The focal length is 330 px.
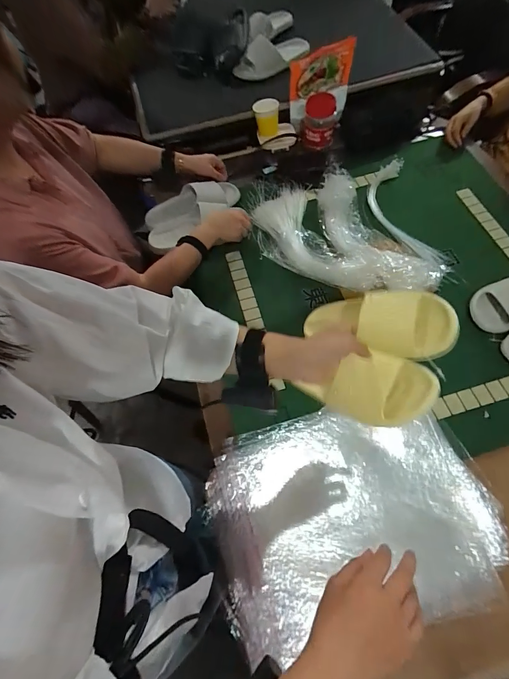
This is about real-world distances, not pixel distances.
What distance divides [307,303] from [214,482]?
448 mm

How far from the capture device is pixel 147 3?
3.231 ft

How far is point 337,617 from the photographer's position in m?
0.306

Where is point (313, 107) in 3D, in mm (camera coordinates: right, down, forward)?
(162, -640, 898)

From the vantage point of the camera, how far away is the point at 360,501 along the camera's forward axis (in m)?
0.573

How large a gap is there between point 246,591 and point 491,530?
1.374 ft

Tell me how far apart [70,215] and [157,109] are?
67.8 centimetres

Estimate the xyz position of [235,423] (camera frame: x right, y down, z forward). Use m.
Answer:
(-0.038, 0.169, 0.660)

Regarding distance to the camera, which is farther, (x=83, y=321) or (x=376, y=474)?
(x=376, y=474)

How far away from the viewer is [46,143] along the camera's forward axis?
0.705 meters

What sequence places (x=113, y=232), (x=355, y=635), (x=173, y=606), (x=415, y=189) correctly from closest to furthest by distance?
1. (x=355, y=635)
2. (x=173, y=606)
3. (x=113, y=232)
4. (x=415, y=189)

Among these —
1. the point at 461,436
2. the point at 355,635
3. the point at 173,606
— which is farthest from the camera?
the point at 461,436

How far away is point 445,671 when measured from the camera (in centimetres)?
45.9

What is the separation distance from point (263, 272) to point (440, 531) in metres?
0.634

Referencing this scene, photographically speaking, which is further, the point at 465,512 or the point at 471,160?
the point at 471,160

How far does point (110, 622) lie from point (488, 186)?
1124 mm

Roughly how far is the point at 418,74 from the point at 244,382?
3.657 ft

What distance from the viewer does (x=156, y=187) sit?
0.895m

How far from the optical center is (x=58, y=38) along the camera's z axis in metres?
0.948

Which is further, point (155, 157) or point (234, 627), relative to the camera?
point (155, 157)

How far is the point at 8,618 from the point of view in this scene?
0.188 meters

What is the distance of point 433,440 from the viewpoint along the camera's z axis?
0.595m

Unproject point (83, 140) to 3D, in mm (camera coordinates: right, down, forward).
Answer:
(-402, -467, 766)
